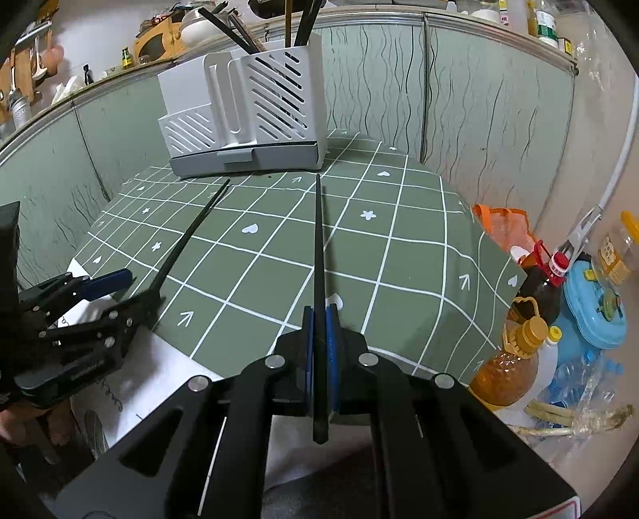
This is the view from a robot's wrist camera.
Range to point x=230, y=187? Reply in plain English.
Point x=230, y=187 appears at a camera distance of 29.3 cm.
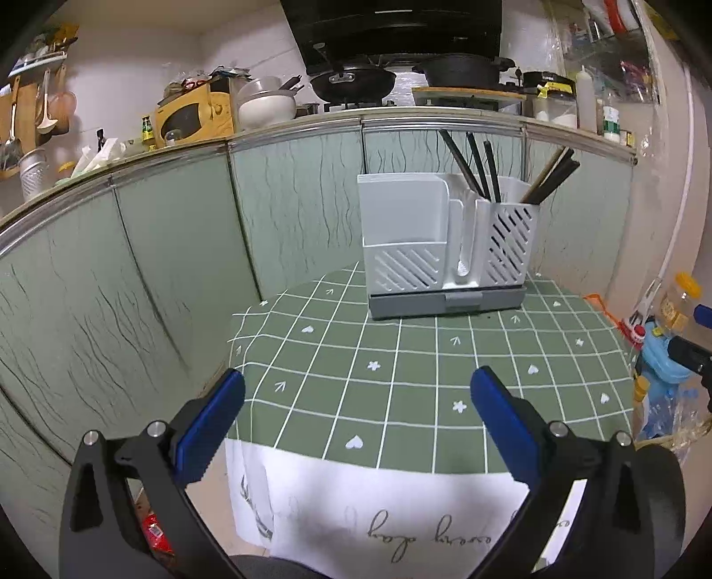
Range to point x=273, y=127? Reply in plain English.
Point x=273, y=127 appears at a camera distance of 68.2 cm.
